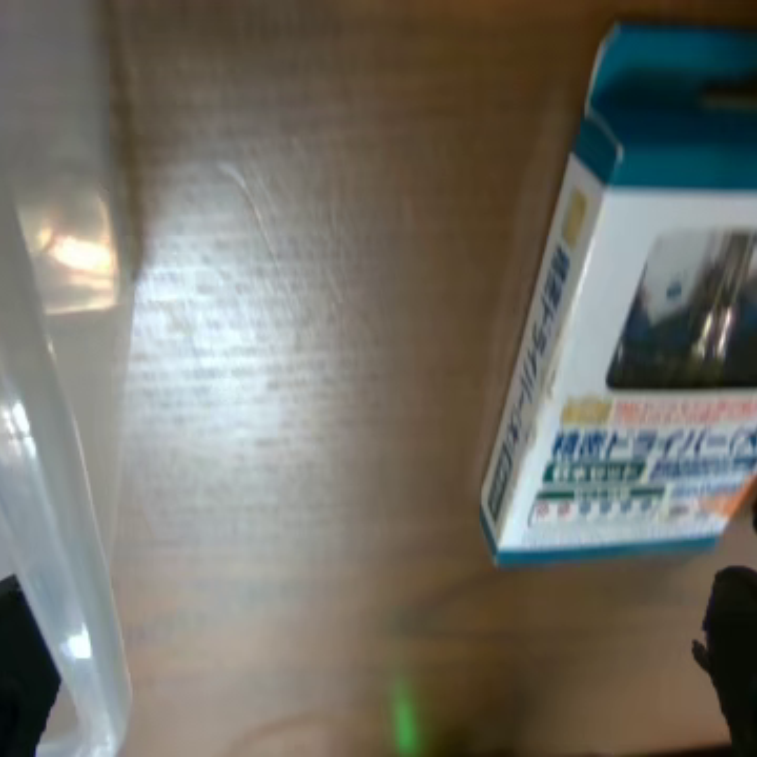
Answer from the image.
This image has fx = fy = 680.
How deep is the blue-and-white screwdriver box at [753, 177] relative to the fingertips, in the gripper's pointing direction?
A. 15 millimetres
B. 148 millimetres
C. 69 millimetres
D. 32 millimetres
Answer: C. 69 millimetres
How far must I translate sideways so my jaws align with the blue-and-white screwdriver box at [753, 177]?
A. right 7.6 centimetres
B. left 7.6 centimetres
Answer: A. right 7.6 centimetres
